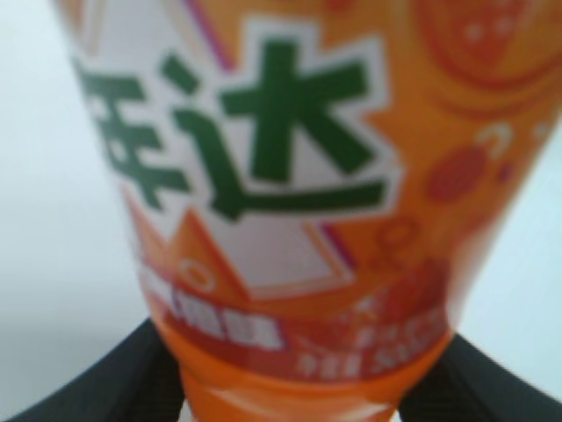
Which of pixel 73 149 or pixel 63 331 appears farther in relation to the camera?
pixel 73 149

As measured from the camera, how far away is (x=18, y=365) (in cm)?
16.3

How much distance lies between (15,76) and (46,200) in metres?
0.146

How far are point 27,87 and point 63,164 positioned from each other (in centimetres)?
9.8

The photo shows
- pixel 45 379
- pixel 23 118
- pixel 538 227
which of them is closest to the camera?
pixel 45 379

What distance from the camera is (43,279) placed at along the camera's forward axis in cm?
19.2

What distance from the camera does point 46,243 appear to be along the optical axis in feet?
0.679

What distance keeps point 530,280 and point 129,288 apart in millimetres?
181

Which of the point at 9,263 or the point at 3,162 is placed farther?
the point at 3,162

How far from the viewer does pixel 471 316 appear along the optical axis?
186 mm

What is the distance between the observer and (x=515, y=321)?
183mm

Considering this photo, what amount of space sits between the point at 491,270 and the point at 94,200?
0.202 meters

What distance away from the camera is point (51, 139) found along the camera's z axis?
0.875ft

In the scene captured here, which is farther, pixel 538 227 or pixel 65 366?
pixel 538 227

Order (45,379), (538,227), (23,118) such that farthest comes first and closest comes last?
(23,118)
(538,227)
(45,379)

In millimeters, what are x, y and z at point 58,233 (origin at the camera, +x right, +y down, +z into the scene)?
(-108, 18, 212)

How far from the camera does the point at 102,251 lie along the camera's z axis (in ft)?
0.672

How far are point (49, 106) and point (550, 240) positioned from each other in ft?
1.012

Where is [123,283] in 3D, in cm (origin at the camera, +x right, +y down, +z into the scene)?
(-7.0, 3.8, 19.3)

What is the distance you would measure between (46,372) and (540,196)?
25.2 centimetres

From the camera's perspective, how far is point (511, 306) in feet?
0.619

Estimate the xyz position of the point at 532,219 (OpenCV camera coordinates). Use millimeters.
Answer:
(131, 12, 227)

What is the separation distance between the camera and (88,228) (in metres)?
0.215
